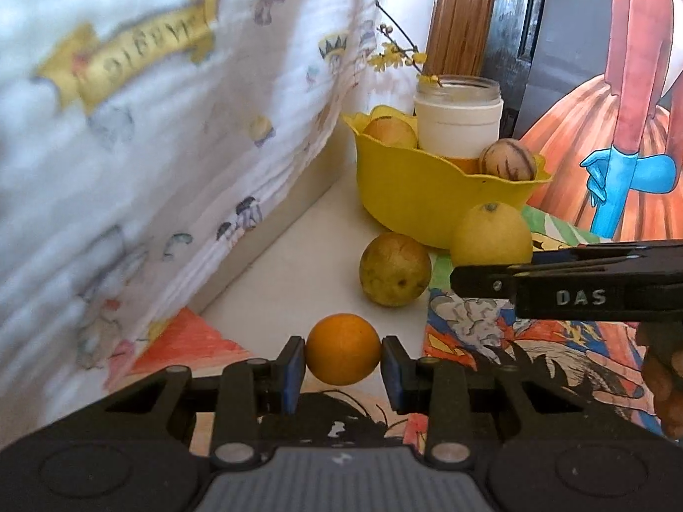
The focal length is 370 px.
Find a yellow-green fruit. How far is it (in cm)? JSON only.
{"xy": [395, 269], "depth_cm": 24.0}
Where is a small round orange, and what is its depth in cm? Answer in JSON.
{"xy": [343, 345], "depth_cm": 13.7}
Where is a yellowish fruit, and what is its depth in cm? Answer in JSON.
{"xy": [390, 130], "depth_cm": 31.7}
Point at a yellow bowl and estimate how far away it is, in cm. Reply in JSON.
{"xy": [415, 193], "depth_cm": 29.5}
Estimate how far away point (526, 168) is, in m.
0.263
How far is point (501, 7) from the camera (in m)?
0.507
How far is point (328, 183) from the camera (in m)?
0.396
